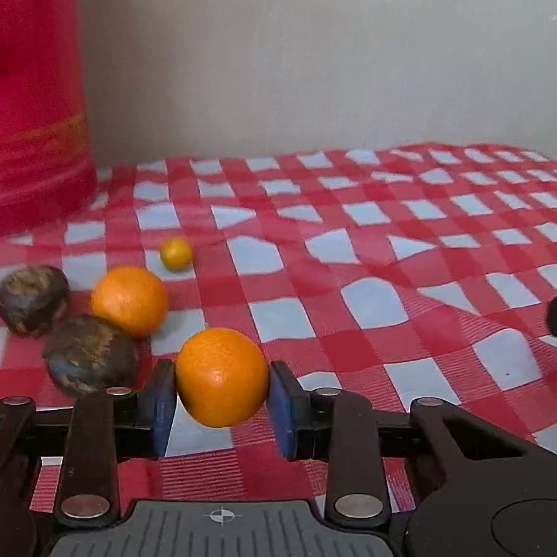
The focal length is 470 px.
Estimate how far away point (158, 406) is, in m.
0.11
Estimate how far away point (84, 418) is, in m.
0.09
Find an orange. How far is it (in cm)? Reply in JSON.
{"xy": [221, 370], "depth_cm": 12.9}
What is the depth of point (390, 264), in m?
0.29
